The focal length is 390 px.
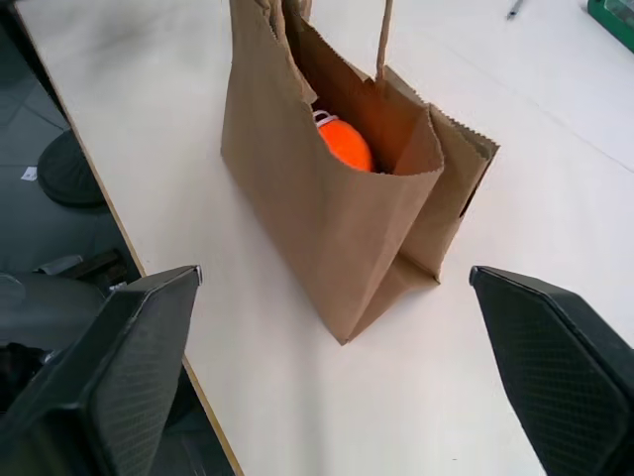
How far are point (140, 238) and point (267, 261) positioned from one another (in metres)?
0.102

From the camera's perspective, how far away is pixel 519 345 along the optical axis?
80mm

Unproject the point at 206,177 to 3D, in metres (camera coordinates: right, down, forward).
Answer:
(-0.090, -0.052, 0.335)

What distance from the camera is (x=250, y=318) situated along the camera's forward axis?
0.911 ft

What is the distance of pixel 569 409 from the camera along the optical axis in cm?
6.5

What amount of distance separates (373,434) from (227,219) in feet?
0.617

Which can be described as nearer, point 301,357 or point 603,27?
point 301,357

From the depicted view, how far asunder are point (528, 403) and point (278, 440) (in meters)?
0.198

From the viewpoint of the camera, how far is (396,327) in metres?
0.274

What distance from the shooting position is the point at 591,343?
62mm

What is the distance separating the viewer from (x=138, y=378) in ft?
0.215

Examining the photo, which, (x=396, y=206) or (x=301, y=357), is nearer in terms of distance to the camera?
(x=396, y=206)

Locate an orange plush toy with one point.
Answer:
(347, 144)

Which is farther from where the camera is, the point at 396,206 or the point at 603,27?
the point at 603,27

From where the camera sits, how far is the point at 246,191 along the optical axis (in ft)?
0.985

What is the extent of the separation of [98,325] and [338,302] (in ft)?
0.599

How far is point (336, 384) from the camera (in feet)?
0.844

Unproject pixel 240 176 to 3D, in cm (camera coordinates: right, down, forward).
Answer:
(-5.4, -4.6, 29.7)
